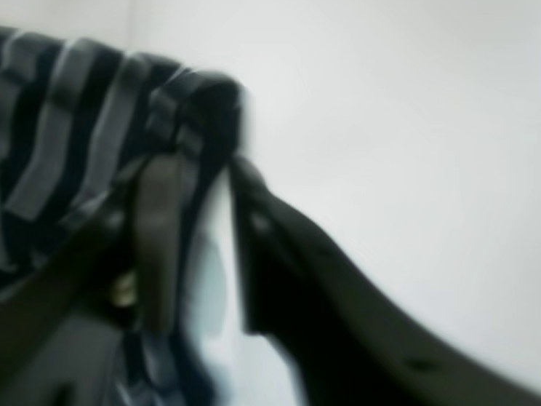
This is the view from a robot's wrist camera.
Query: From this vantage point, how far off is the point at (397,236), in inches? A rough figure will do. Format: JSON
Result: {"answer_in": 8}
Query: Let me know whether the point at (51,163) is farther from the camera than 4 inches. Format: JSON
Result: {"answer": true}
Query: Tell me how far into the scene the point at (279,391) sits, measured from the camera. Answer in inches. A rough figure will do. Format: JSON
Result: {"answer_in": 8}
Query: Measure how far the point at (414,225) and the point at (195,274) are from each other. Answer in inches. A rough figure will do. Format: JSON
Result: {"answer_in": 4}
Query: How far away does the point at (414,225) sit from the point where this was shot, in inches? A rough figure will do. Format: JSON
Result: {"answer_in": 8}
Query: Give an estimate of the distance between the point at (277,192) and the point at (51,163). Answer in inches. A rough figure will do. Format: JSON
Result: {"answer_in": 5}
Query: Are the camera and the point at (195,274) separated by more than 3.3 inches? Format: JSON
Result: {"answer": true}
